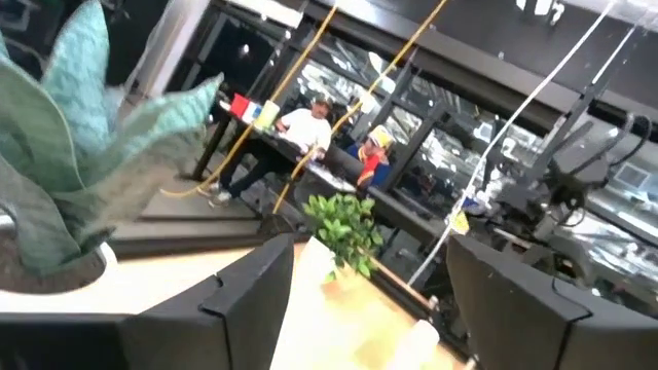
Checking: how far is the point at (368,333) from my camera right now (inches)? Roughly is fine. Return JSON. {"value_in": 22}
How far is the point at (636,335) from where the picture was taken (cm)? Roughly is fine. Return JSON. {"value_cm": 4}
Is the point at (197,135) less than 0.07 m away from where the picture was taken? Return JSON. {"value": false}
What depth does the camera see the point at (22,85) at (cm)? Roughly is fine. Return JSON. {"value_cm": 16}
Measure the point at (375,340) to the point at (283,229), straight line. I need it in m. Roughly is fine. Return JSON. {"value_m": 0.29}
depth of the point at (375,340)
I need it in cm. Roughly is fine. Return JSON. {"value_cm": 55}
